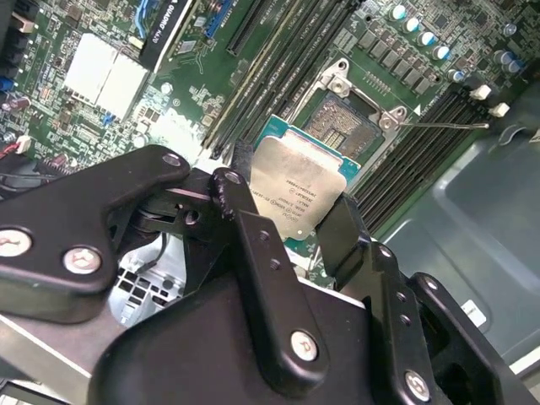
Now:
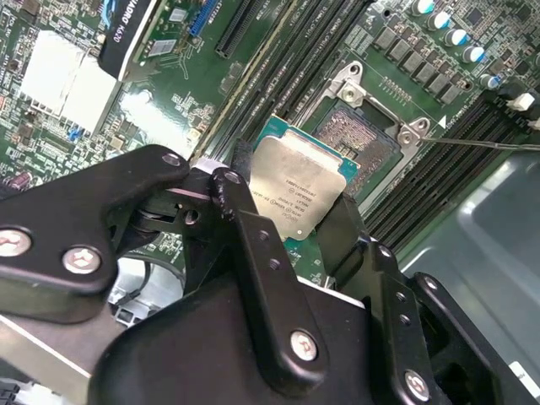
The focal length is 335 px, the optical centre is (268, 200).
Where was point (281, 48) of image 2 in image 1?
[281, 48]
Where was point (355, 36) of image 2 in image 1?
[342, 38]
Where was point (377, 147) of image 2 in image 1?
[362, 131]
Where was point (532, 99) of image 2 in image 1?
[489, 90]
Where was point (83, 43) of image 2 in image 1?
[116, 43]
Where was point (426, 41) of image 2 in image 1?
[401, 42]
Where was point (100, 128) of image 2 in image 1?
[128, 115]
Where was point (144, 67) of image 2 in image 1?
[171, 62]
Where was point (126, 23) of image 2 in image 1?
[162, 28]
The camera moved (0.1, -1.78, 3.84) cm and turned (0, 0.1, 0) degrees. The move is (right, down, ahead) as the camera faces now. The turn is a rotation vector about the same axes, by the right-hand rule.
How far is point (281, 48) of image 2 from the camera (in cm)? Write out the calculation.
Same point in image 1: (281, 48)
Lens distortion: small
With the camera's turn undone = (281, 48) rotated by (0, -0.1, 0) degrees = (280, 48)
Disparity in x = 280 − 281 = -1 px, too small to triangulate
Depth ≈ 18.8 cm
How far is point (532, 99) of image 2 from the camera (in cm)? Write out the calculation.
Same point in image 1: (489, 90)
Lens distortion: small
With the camera's turn undone = (489, 90) rotated by (0, -0.1, 0) degrees = (488, 90)
Disparity in x = 488 − 532 = -44 px
Pixels from centre = 488 − 268 = 220 px
Depth = (focal length × move right − pixels from centre × move ahead) / disparity = (335 × 0.1 − 220 × 3.84) / (-44) = (33.5 − 844.8) / (-44) = -811.3 / (-44) = 18.4 cm
